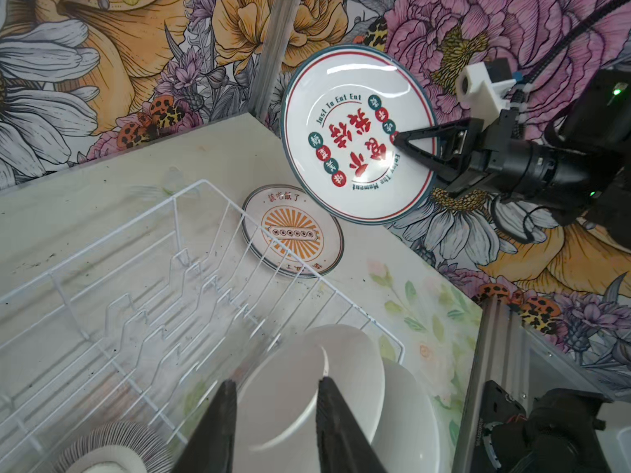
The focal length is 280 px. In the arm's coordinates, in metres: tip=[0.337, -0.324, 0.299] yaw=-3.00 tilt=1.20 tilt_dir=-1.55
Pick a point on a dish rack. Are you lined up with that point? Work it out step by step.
Dish rack: pixel (119, 338)
Where the gripper would land, going straight down: (195, 465)
Gap right in the image ≈ -0.113 m
Gap up in the image ≈ 0.115 m
Image right, in the arm's axes = (cos(yaw), sin(yaw)) = (cos(-3.00), sin(-3.00)) = (-0.990, -0.141)
Image up, in the arm's axes = (-sin(yaw), cos(yaw)) = (0.141, -0.990)
Move = gap right · image right + gap up · image up = -0.113 · (-0.990, -0.141) + 0.115 · (0.141, -0.990) = (0.128, -0.098) m
Target = tip + move = (0.337, -0.324) + (0.128, -0.098) = (0.465, -0.422) m
Distance to move = √(0.128² + (-0.098)²) = 0.161 m
Lined up (within 0.02 m)? 0.161 ≥ 0.02, so no
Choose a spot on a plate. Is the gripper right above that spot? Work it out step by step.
Plate: pixel (355, 98)
Where the gripper would land, going straight down: (195, 465)
Gap right in the image ≈ 0.110 m
Gap up in the image ≈ 0.326 m
Image right, in the arm's axes = (cos(yaw), sin(yaw)) = (cos(-3.00), sin(-3.00)) = (-0.990, -0.141)
Image up, in the arm's axes = (-sin(yaw), cos(yaw)) = (0.141, -0.990)
Move = gap right · image right + gap up · image up = 0.110 · (-0.990, -0.141) + 0.326 · (0.141, -0.990) = (-0.063, -0.338) m
Target = tip + move = (0.337, -0.324) + (-0.063, -0.338) = (0.274, -0.662) m
Distance to move = √((-0.063)² + (-0.338)²) = 0.344 m
Lined up (within 0.02 m)? 0.344 ≥ 0.02, so no
